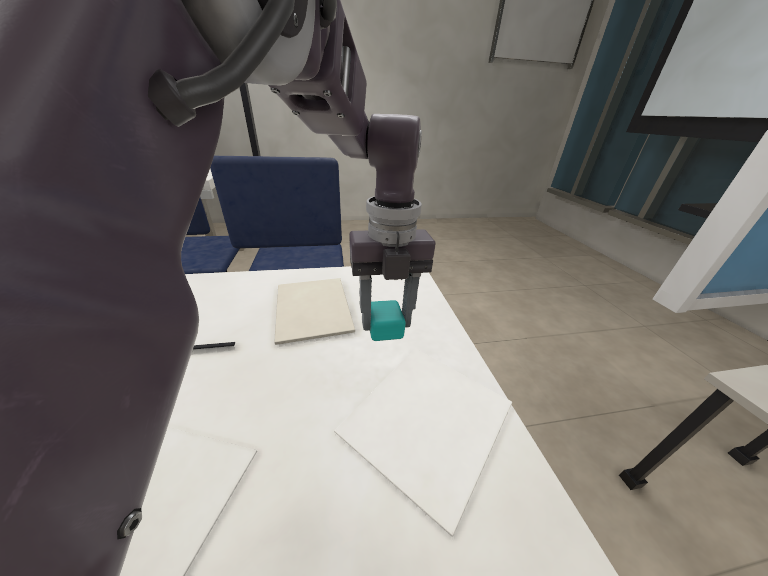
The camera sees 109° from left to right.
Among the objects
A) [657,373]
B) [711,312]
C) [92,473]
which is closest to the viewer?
[92,473]

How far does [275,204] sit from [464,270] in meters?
2.02

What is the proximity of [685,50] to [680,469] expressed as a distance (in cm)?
281.7

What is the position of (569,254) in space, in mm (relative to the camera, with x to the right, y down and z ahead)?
(2168, -392, 3233)

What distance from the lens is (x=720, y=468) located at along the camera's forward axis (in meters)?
1.27

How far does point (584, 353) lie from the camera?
1.86 meters

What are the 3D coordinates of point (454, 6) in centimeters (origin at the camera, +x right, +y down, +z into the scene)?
(74.2, -296.2, 291.0)

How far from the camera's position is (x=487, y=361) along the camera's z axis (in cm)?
177.1

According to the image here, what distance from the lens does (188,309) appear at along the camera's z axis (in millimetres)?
77

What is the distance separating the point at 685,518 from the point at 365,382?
149.7 centimetres

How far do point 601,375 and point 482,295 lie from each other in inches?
38.66

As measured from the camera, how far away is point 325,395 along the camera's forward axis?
24.42 inches

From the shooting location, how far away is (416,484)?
47.5 centimetres

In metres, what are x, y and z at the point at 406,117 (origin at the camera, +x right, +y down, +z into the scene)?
(0.024, -0.178, 0.289)

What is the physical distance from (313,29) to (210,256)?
1.93m

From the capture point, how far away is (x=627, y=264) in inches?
118.38

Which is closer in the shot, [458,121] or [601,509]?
[601,509]

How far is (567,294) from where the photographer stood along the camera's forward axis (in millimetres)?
2489

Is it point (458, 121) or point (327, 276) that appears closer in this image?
point (327, 276)

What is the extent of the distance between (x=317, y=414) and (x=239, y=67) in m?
0.61

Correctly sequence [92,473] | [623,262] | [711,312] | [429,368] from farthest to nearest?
[623,262]
[711,312]
[429,368]
[92,473]

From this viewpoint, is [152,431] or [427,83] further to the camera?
[427,83]

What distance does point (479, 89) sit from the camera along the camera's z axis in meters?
3.35
